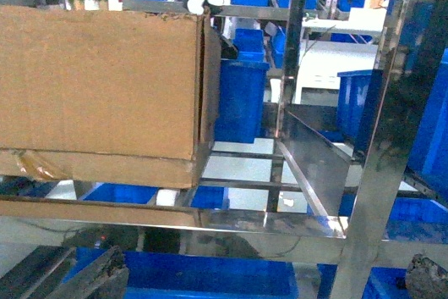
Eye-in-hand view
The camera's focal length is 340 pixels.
| the upright post seen at (381,185) L/R | Right. |
| end effector to the upright post seen at (381,185) axial | 20 cm. |
